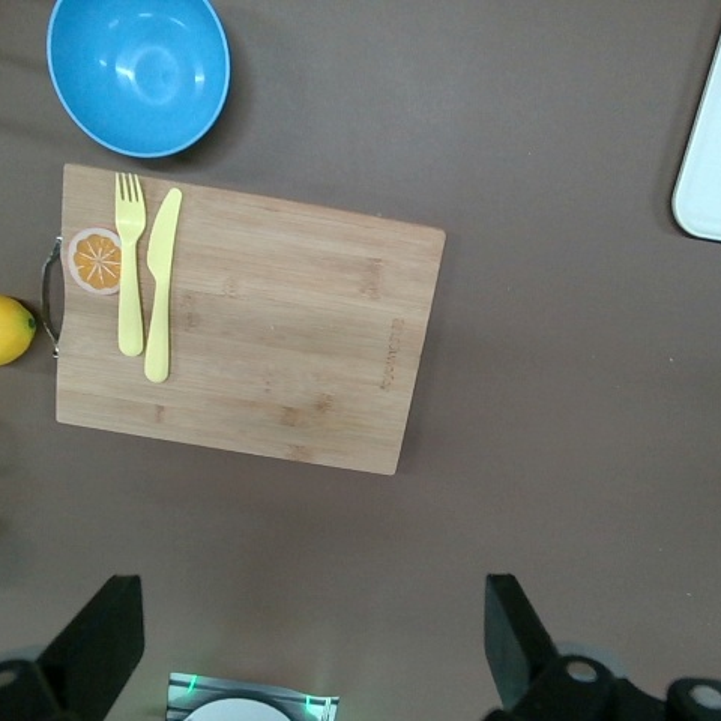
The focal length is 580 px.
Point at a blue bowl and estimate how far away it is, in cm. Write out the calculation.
Position in the image: (138, 66)
Opposite edges: (51, 78), (229, 78)
Size in pixels = 229 − 51 = 178 px
Physical size ≈ 13.2 cm
Depth = focal length × physical size / size in pixels = 580 × 13.2 / 178 = 43.0 cm
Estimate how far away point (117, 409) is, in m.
0.55
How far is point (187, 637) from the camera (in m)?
0.63
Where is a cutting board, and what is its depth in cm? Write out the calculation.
Position in the image: (302, 301)
Opposite edges: (65, 291), (419, 356)
Size in pixels = √((419 − 65)² + (356 − 291)²) = 360 px
Physical size ≈ 32.3 cm
Depth = focal length × physical size / size in pixels = 580 × 32.3 / 360 = 52.0 cm
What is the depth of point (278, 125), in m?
0.49
